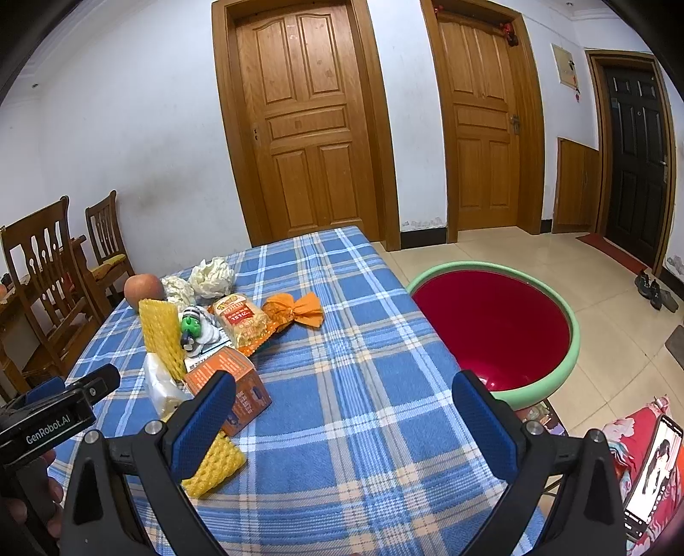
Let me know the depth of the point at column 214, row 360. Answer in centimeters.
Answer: approx. 18.4 centimeters
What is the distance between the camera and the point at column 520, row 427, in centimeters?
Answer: approx. 6.1 centimeters
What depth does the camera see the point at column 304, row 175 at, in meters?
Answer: approx. 1.649 meters
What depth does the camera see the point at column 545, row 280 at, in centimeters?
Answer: approx. 120.6 centimeters
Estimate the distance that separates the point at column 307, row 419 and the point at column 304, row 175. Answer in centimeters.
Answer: approx. 175.1 centimeters
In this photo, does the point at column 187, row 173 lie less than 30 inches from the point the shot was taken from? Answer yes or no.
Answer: no
